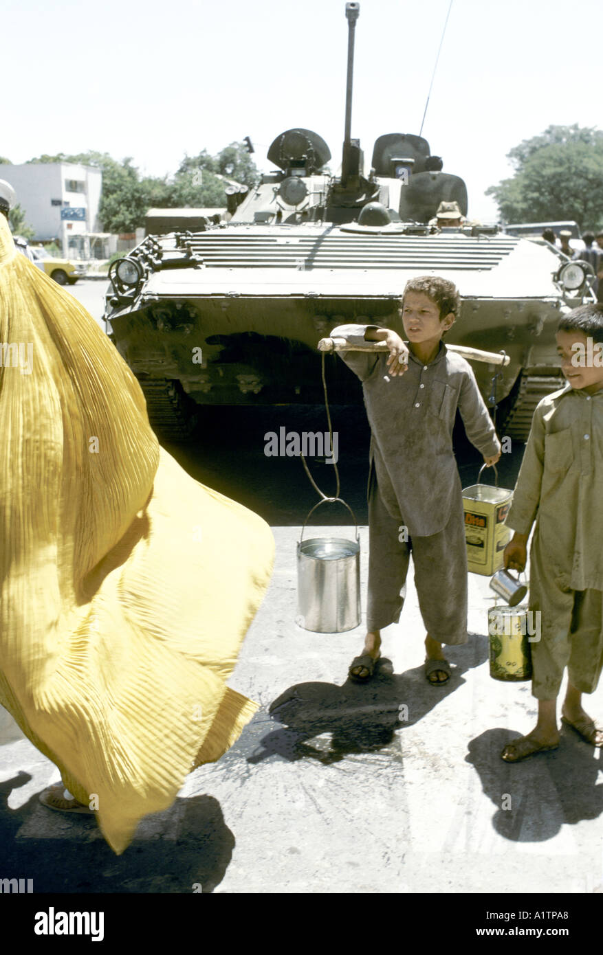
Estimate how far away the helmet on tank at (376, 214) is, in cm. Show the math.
Endpoints: (357, 218), (391, 218)
True size ≈ 27.2 cm
Size in pixels = 391 - 357 = 34 px
Focal length ≈ 930 px
Depth = focal length × true size / size in pixels = 930 × 27.2 / 34 = 744.0 cm
